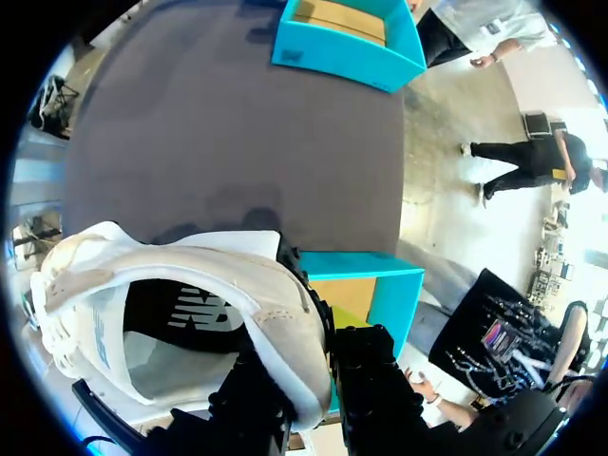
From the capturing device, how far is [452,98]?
140.8 cm

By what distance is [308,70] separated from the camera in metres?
0.34

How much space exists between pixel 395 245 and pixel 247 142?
0.40 meters

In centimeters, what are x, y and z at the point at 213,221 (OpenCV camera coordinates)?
(-19.7, -2.2, 34.2)

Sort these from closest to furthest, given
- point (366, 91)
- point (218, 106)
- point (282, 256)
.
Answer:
point (282, 256)
point (218, 106)
point (366, 91)

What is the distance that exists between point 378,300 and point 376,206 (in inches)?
8.54

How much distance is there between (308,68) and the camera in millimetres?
331

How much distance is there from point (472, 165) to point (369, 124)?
2.02 metres

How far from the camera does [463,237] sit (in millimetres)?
1666

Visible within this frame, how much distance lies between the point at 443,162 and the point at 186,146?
184.6cm

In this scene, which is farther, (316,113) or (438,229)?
(438,229)

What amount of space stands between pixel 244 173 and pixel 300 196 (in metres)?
0.12

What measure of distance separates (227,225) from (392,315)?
15.07 inches

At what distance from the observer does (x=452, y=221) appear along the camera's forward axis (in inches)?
62.10

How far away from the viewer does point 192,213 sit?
327 millimetres

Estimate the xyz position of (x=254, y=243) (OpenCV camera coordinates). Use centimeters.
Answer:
(-4.0, 0.6, 12.1)

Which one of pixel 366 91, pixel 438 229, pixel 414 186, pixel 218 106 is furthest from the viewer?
pixel 438 229

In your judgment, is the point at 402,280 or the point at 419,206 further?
the point at 419,206

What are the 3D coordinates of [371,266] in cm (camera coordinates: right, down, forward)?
(9.1, 5.5, 32.4)

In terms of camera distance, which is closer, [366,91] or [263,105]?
[263,105]

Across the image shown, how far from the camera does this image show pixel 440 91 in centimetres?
134.9

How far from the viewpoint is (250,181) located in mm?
350

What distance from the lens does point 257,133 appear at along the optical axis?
33.7 cm
